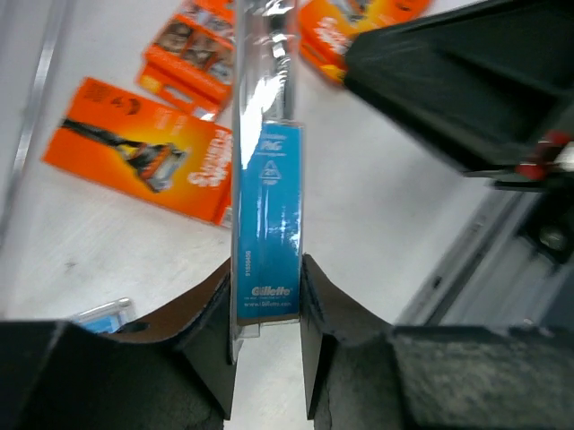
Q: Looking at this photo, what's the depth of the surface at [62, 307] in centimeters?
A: 33.2
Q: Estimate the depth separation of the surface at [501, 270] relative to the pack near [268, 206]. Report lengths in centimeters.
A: 29.3
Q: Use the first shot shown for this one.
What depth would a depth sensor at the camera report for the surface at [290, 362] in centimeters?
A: 4.5
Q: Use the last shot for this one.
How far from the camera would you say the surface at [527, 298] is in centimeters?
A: 39.8
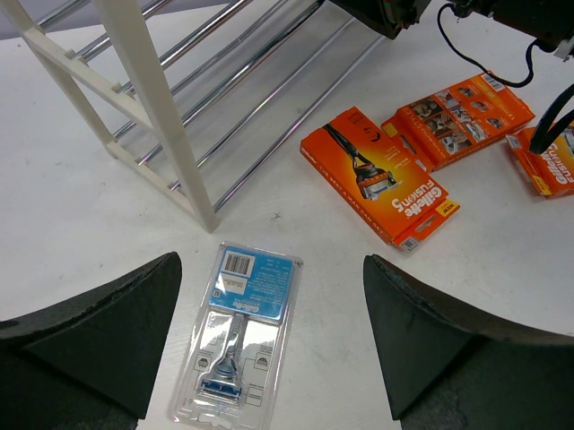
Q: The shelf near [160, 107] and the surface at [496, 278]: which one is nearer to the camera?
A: shelf near [160, 107]
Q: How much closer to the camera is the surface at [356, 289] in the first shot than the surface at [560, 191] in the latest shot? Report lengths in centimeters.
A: 7.0
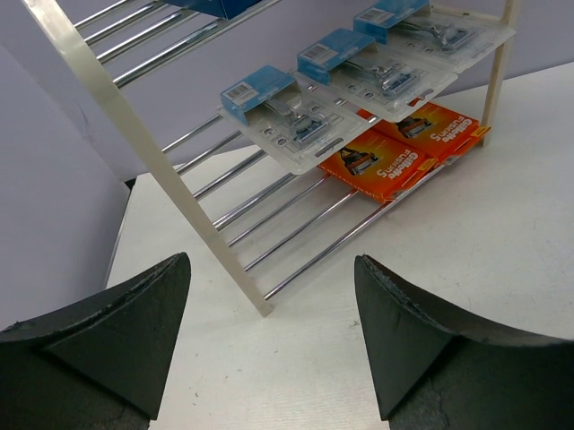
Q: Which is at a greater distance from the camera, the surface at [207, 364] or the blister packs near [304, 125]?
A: surface at [207, 364]
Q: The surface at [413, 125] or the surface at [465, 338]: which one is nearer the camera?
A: surface at [465, 338]
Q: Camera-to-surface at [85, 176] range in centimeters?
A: 66.8
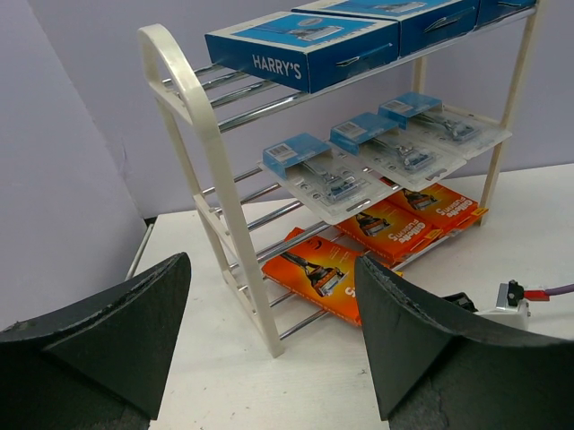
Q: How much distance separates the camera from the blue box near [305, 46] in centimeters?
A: 29.7
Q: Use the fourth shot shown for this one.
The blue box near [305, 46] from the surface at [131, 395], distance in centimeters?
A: 28.8
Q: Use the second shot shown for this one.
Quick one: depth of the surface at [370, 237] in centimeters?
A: 43.7
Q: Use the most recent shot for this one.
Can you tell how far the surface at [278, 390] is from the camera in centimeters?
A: 46.6
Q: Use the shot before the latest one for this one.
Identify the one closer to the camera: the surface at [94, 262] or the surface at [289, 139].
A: surface at [289, 139]
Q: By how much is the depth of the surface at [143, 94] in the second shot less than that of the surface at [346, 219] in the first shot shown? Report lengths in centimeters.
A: 17.2
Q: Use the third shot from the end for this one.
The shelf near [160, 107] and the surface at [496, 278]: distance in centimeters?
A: 41.2
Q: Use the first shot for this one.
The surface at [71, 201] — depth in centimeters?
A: 35.2
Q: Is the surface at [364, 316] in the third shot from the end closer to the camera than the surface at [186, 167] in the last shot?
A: yep
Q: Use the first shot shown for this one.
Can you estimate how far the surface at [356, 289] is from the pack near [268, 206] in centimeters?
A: 28.7
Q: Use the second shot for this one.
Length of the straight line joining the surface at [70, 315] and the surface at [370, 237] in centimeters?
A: 39.0
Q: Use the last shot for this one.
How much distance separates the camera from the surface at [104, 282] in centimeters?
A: 64.9
